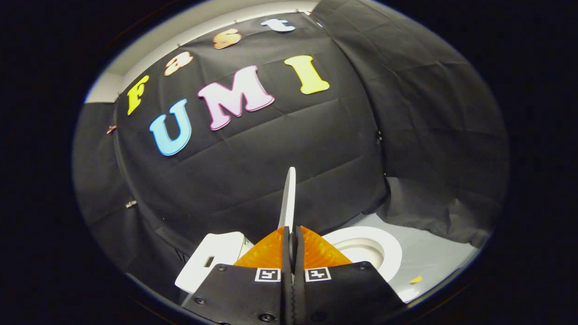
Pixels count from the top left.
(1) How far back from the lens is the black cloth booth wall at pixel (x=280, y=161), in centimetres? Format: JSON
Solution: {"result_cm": 69.1}
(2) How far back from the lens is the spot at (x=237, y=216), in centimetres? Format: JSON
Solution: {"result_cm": 71.3}
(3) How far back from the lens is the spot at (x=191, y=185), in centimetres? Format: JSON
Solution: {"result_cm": 67.6}
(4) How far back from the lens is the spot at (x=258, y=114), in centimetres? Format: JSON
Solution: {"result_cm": 66.2}
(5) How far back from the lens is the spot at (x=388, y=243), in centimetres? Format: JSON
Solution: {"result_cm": 30.7}
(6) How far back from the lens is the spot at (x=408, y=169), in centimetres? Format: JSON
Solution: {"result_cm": 68.7}
